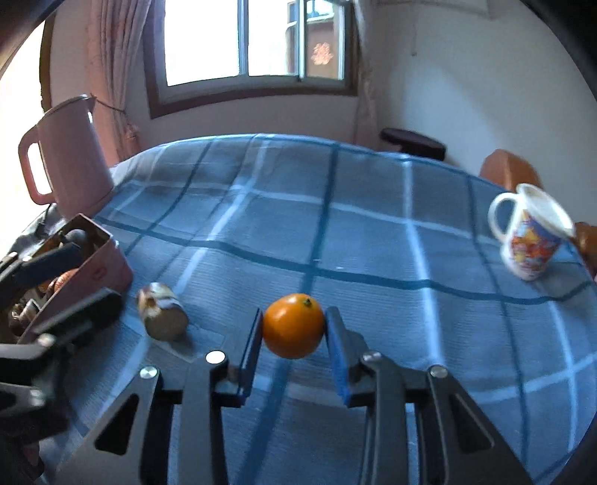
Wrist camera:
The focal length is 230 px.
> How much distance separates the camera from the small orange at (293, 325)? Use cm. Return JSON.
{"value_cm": 10.4}
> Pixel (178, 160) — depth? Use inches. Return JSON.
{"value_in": 12.8}
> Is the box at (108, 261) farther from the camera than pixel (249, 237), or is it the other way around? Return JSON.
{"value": "pixel (249, 237)"}
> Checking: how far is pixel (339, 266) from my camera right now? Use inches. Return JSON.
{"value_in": 7.8}
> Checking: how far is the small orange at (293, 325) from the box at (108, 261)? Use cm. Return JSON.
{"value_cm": 16.8}
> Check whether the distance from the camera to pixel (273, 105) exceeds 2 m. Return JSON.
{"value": false}
